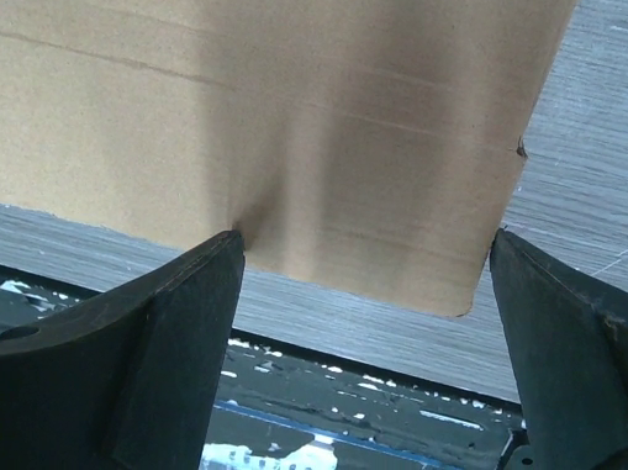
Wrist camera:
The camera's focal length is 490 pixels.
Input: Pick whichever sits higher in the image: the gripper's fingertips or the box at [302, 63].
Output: the box at [302, 63]
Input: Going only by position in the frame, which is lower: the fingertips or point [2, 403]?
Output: point [2, 403]
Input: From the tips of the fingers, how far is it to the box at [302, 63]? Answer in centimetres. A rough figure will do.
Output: 6 cm
